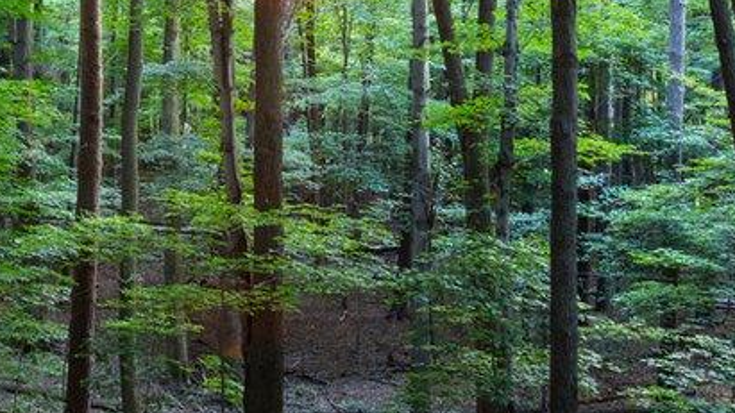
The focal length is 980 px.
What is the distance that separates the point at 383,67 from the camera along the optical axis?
1012 inches

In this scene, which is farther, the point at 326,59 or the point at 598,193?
the point at 326,59

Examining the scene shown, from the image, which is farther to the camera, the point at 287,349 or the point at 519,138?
the point at 287,349

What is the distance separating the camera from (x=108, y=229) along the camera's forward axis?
876cm

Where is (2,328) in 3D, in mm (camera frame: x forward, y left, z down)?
(10160, 3807, 1262)

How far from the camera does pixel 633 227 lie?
761 inches

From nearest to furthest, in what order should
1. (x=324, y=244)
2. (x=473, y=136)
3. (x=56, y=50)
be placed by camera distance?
(x=324, y=244)
(x=473, y=136)
(x=56, y=50)

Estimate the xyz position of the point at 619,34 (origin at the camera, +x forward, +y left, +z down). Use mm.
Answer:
(21273, -5384, -3712)

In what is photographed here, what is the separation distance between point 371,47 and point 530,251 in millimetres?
17503

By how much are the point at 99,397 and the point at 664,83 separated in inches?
683

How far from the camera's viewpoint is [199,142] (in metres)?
18.0

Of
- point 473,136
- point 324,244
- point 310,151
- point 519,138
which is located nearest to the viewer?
point 324,244

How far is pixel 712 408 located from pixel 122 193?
8250 mm

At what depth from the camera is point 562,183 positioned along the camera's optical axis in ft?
31.2

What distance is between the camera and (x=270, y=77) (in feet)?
31.6

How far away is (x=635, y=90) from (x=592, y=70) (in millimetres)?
4240

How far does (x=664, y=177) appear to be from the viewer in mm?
23039

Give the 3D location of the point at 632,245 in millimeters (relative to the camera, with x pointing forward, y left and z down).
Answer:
(18478, -4780, 669)

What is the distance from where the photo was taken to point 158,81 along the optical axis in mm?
18988

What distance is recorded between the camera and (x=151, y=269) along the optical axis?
2644 centimetres

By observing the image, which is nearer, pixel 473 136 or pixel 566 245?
pixel 566 245

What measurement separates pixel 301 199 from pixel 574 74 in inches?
777

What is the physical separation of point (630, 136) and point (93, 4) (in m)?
17.8
